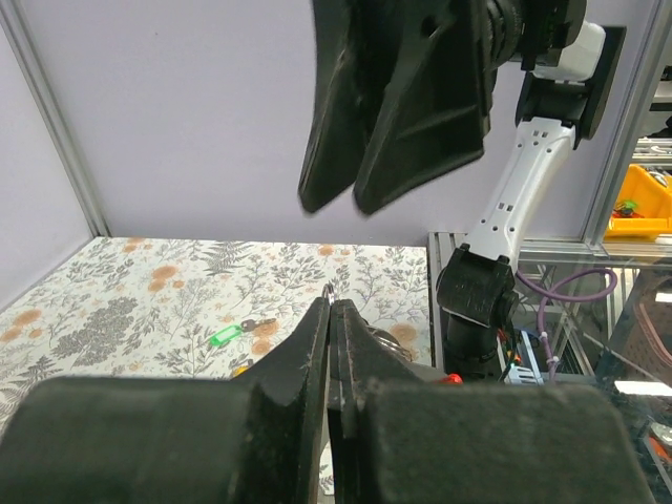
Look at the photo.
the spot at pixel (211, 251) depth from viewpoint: 0.804 m.
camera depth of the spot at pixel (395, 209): 0.804 m.
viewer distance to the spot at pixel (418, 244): 0.836 m.
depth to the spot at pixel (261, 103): 0.729 m.
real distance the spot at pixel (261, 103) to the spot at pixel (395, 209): 0.317 m.
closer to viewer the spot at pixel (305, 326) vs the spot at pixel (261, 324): The spot at pixel (305, 326).
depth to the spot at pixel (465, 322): 0.497 m.
